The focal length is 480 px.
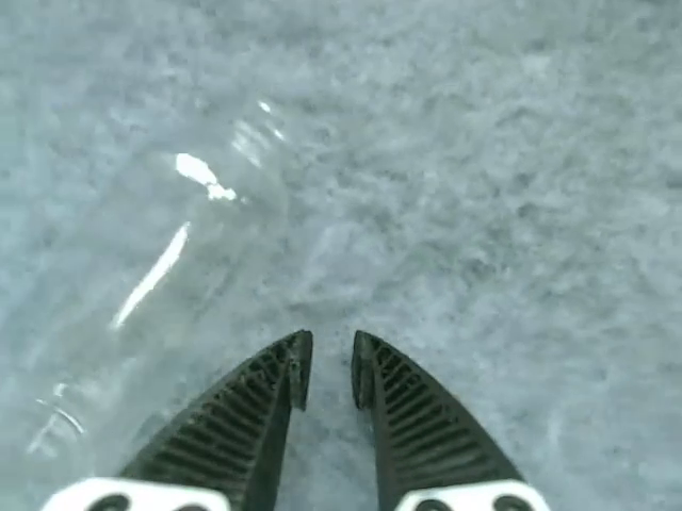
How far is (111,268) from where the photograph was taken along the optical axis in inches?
5.64

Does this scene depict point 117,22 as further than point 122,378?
Yes

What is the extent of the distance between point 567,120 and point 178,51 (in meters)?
0.12

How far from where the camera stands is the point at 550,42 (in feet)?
0.42

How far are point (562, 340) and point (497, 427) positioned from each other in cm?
2.6

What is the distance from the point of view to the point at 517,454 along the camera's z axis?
0.378 ft

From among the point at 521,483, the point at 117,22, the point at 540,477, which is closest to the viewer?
the point at 521,483

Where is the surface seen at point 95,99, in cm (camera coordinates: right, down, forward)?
(-8.2, -5.0, 15.4)

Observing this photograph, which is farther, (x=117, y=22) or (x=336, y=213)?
(x=117, y=22)

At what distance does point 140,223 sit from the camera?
0.14 metres

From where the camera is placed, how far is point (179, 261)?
139mm

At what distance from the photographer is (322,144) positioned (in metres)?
0.14

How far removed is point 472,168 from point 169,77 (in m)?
0.10

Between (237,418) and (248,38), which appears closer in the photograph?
(237,418)

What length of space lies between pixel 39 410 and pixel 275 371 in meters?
0.07

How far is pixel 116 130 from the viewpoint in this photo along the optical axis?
0.494 feet

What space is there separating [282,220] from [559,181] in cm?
7.4

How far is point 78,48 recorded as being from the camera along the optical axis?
15.7cm

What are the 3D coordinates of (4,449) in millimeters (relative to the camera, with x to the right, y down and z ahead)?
(-94, 52, 128)

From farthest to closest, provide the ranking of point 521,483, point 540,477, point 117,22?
point 117,22
point 540,477
point 521,483

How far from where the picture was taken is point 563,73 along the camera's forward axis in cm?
12.6

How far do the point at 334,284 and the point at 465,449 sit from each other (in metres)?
0.06

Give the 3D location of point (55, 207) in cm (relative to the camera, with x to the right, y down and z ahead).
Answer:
(-9.3, -1.5, 15.1)
